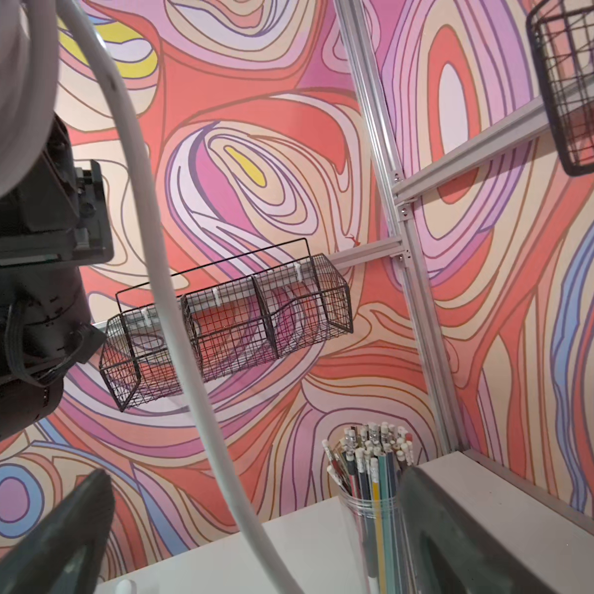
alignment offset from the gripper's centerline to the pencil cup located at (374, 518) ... 0.114 m to the right, then 0.232 m down
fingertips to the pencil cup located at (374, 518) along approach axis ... 0.135 m
